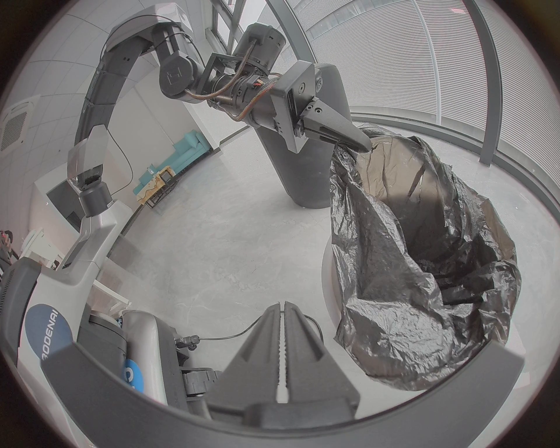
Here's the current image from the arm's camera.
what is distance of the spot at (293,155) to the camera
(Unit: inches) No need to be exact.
17
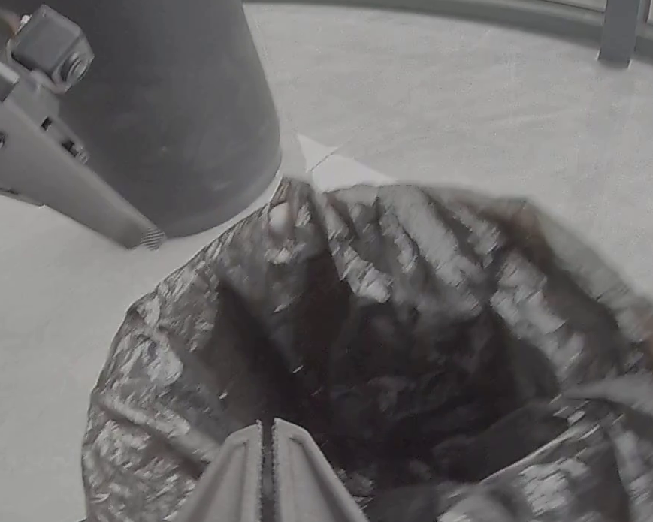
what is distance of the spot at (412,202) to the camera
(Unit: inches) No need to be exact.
7
